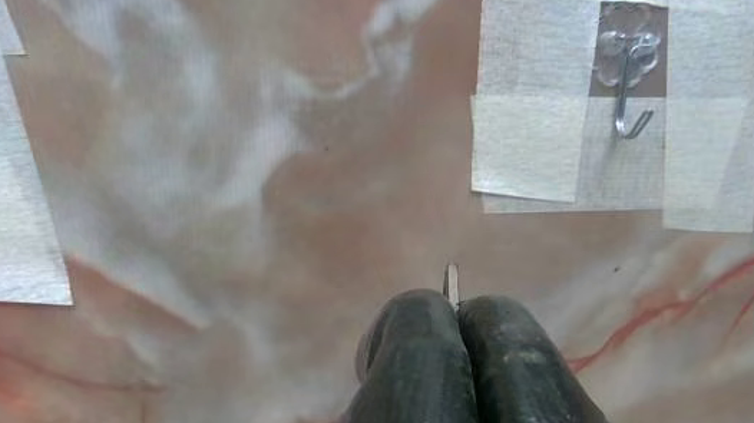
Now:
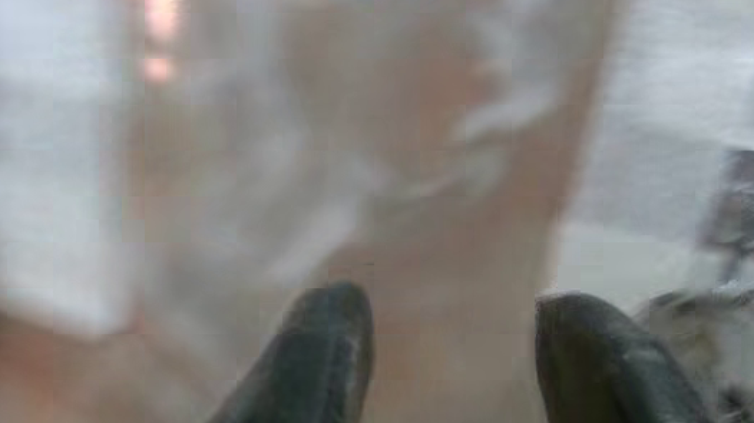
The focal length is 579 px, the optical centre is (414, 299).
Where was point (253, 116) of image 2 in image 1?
[164, 45]
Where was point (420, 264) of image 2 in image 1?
[360, 160]
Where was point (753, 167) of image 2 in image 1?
[621, 15]
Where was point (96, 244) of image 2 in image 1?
[26, 210]
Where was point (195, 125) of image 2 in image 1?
[105, 64]
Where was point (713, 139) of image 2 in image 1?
out of view
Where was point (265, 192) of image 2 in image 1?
[195, 120]
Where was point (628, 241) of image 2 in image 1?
[534, 101]
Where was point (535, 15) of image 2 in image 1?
out of view
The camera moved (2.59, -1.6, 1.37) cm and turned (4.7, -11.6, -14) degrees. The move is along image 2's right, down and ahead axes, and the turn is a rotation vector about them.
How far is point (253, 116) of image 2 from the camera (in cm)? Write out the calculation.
Match in image 1: (164, 45)
Lens distortion: small
With the camera's turn undone = (164, 45) rotated by (-4.7, 11.6, 14) degrees = (354, 77)
Shift in x = 354 - 253 = 101 px
Pixels from centre = 354 - 414 = -60 px
Depth = (focal length × move right - pixels from centre × move ahead) / shift = (579 × 2.59 - (-60) × 1.37) / 101 = (1499.61 - (-82.2)) / 101 = 1581.81 / 101 = 15.7 cm
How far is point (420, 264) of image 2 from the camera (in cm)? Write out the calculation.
Match in image 1: (360, 160)
Lens distortion: small
With the camera's turn undone = (360, 160) rotated by (-4.7, 11.6, 14) degrees = (506, 214)
Shift in x = 506 - 420 = 86 px
Pixels from centre = 506 - 414 = 92 px
Depth = (focal length × move right - pixels from centre × move ahead) / shift = (579 × 2.59 - 92 × 1.37) / 86 = (1499.61 - 126.04) / 86 = 1373.57 / 86 = 16.0 cm
